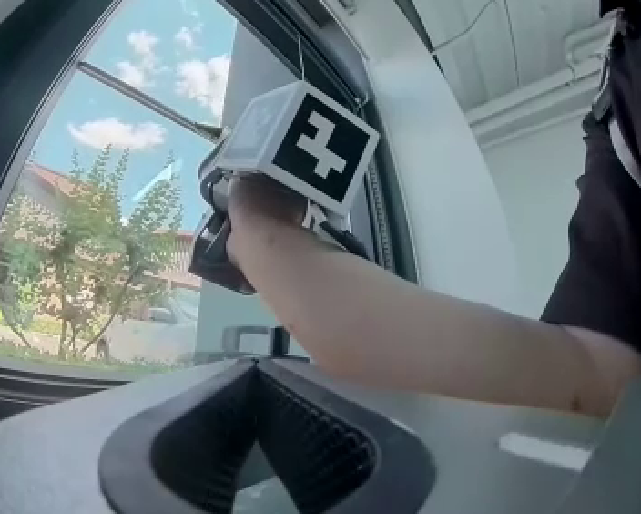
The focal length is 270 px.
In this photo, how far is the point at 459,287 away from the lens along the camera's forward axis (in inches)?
24.36

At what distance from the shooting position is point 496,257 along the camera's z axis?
1.922 feet

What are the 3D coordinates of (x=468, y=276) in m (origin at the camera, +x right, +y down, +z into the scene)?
(0.332, 0.046, 0.612)

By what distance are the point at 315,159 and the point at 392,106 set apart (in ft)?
2.68

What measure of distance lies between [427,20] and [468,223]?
1.33 m

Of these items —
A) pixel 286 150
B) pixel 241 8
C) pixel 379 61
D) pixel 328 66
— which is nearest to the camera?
pixel 286 150

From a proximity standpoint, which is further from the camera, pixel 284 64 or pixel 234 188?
pixel 284 64

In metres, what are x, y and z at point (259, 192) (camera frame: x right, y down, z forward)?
(-0.044, -0.048, 0.197)

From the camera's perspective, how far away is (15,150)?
0.09m

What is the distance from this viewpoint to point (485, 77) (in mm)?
1737

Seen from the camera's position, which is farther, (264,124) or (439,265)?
(439,265)

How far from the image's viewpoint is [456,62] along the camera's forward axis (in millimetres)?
1503

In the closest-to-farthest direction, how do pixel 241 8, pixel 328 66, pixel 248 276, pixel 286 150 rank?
pixel 286 150
pixel 248 276
pixel 241 8
pixel 328 66

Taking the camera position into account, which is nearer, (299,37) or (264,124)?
(264,124)

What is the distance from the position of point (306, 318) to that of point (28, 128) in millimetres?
215

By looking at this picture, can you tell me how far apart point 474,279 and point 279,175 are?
1.939 ft

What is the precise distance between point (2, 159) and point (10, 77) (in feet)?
0.20

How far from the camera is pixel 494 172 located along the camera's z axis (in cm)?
203.3

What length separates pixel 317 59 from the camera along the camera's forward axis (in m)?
0.61

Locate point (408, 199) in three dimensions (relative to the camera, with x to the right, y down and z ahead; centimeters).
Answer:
(23.7, -14.7, 73.0)

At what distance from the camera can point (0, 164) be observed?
0.08 metres

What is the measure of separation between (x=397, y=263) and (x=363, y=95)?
1.718ft

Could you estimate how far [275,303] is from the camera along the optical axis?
0.567ft
